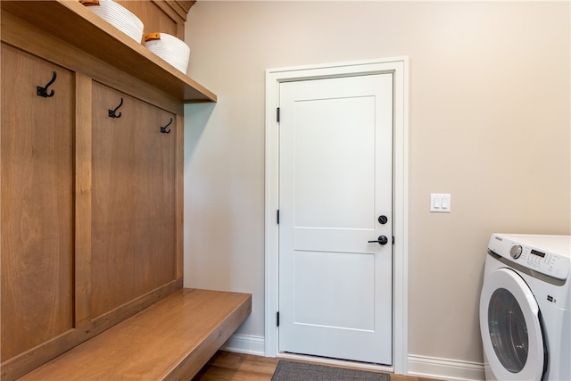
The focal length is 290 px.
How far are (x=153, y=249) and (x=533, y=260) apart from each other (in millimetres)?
2066

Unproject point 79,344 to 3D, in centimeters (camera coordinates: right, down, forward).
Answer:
(-99, 74, 138)

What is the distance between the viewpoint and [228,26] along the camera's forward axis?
214cm

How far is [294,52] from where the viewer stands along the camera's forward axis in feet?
6.65

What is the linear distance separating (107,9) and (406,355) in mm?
2519

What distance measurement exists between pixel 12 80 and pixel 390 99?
1924 millimetres

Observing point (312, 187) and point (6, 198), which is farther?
point (312, 187)

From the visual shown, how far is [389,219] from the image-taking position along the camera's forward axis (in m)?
1.91

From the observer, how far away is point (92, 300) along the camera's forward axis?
4.80ft

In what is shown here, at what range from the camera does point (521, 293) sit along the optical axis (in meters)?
1.23

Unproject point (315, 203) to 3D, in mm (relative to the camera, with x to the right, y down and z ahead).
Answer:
(209, 94, 2014)

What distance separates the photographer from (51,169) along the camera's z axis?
49.8 inches

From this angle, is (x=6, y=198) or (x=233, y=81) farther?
(x=233, y=81)

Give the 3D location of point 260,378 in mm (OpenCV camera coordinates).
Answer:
(-162, 1196, 1829)

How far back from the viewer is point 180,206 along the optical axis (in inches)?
85.6

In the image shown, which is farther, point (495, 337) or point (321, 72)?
point (321, 72)

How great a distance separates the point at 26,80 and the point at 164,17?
3.84ft

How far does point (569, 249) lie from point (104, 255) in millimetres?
2193

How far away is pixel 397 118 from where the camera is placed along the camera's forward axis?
186cm

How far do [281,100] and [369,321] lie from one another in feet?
5.41

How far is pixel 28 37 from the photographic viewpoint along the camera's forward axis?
1.15 m

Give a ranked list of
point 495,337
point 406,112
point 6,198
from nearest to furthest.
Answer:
point 6,198
point 495,337
point 406,112

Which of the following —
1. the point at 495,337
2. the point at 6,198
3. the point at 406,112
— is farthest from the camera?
the point at 406,112
